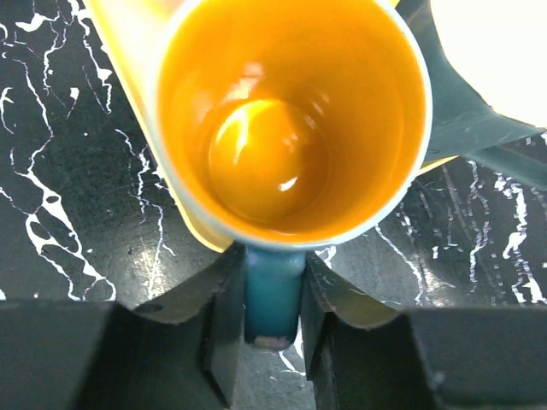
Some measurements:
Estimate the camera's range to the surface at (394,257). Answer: about 223 mm
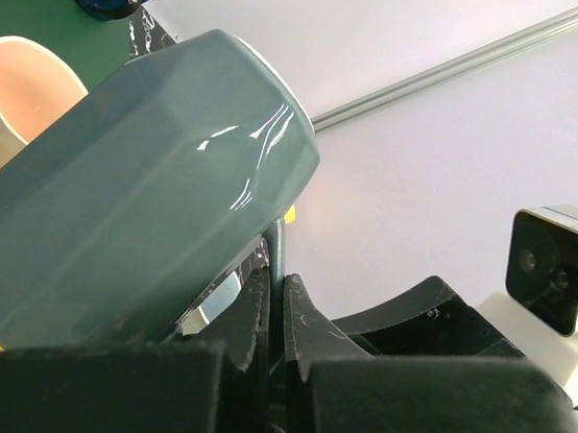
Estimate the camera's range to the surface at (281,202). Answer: about 133 mm
